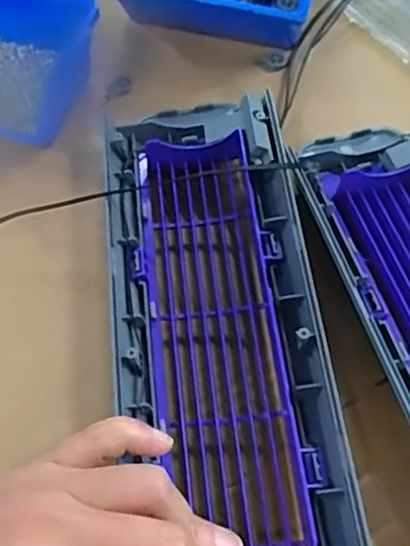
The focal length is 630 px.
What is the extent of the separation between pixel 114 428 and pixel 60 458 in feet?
0.073

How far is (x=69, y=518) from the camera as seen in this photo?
189 mm

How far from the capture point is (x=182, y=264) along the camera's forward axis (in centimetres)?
30.6

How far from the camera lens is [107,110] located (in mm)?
355

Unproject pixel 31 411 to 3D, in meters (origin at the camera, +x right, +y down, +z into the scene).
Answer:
(-0.076, 0.060, 0.268)

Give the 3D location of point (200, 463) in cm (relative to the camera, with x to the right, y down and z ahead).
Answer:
(-0.2, 7.8, 25.6)

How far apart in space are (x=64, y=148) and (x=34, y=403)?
140 millimetres

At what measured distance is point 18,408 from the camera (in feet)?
0.880

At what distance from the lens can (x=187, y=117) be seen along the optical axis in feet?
1.135

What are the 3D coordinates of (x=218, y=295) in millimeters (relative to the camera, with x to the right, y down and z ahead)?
(6, 11, 294)

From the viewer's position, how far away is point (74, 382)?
0.276 m

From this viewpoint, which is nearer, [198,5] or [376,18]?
[198,5]

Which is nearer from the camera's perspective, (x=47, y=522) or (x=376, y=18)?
(x=47, y=522)

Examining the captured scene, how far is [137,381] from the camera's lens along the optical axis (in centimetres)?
25.7

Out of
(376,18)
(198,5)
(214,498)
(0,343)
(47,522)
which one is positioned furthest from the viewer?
(376,18)

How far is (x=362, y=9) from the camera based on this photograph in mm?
410

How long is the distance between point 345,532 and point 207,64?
0.263 metres

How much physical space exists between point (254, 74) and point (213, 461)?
0.227m

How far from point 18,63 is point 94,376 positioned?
18.8 cm

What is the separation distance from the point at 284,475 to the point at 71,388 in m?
0.098

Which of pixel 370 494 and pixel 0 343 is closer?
pixel 370 494

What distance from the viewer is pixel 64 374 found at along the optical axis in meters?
0.279

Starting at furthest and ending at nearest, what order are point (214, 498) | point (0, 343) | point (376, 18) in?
1. point (376, 18)
2. point (0, 343)
3. point (214, 498)
